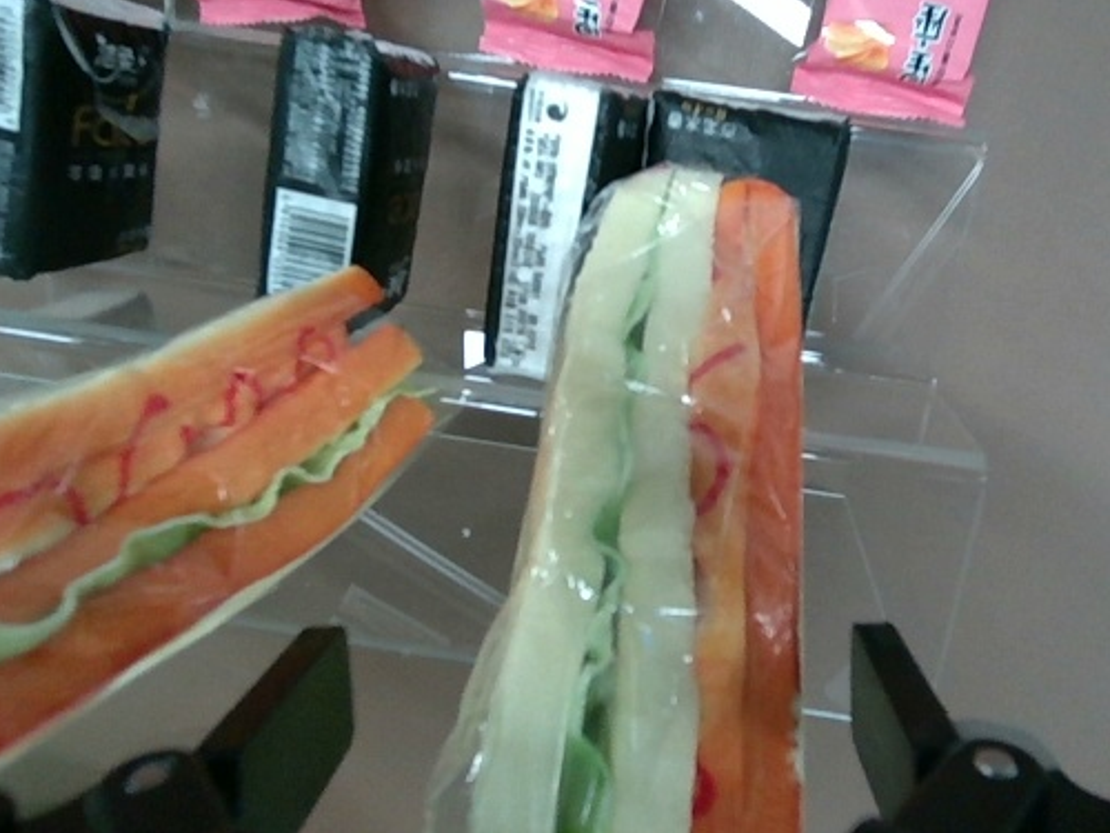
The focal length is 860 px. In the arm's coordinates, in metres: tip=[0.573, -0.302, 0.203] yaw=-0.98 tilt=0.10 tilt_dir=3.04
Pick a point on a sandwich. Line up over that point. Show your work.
Sandwich: pixel (653, 538)
Going straight down, the gripper lands at: (608, 632)
Gap right in the picture ≈ 0.009 m
Gap up in the picture ≈ 0.021 m
Picture right, in the arm's axes = (cos(yaw), sin(yaw)) = (cos(-0.98), sin(-0.98)) = (0.557, -0.830)
Picture up, in the arm's axes = (-sin(yaw), cos(yaw)) = (0.830, 0.557)
Move = gap right × picture right + gap up × picture up = 0.009 × (0.557, -0.830) + 0.021 × (0.830, 0.557) = (0.022, 0.004) m
New position = tip + move = (0.573, -0.302) + (0.022, 0.004) = (0.595, -0.298) m
Length of the move = √(0.022² + 0.004²) = 0.022 m
Lined up before moving (within 0.02 m)? 0.022 ≥ 0.02, so no
